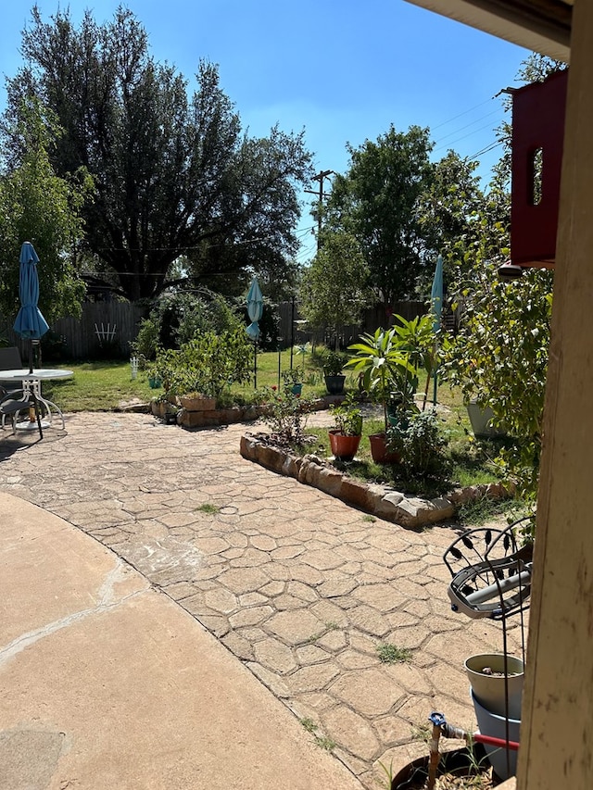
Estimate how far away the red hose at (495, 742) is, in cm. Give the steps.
Endpoints: (472, 737), (519, 747)
Actual span ≈ 14.2 cm
Span in the image = √((519 − 472)² + (747 − 737)²) = 48 px
Focal length ≈ 540 px
Distance from the camera = focal length × actual span / span in the image = 540 × 14.2 / 48 = 159.8 cm
